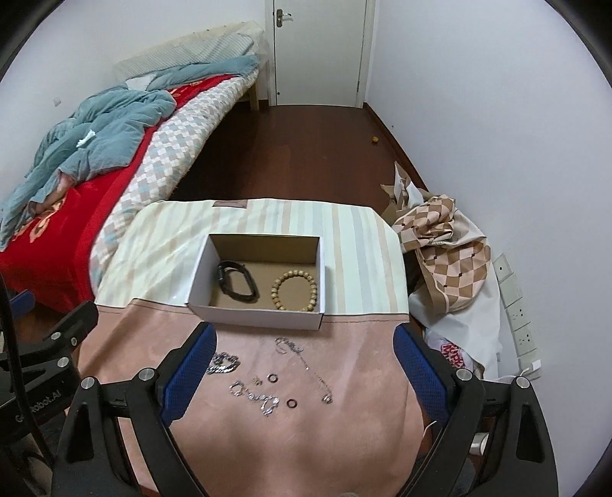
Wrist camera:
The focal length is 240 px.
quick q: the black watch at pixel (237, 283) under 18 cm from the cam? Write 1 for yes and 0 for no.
0
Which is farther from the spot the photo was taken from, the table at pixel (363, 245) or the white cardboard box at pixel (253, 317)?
The table.
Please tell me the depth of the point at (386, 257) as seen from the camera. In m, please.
0.407 m.
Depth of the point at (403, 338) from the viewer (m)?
0.099 m.
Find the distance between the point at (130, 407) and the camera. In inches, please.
1.9 in.
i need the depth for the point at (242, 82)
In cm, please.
120.0 cm.
